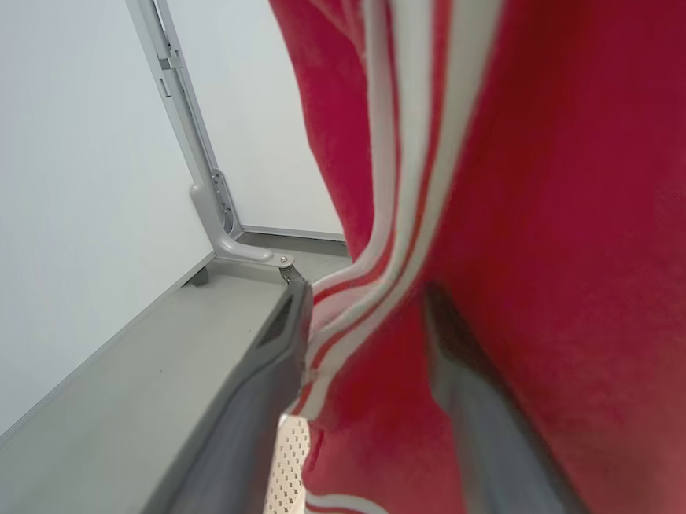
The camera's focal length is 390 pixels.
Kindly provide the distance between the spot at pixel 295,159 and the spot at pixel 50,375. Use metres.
They're about 0.604 m apart.
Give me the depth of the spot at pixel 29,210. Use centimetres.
I'd estimate 57.4 cm.
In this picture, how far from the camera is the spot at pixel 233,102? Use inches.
That's 33.2 in.
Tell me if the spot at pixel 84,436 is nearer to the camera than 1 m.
yep
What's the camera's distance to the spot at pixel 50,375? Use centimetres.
The depth is 62.7 cm.
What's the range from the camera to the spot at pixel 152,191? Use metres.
I'd say 0.762 m.
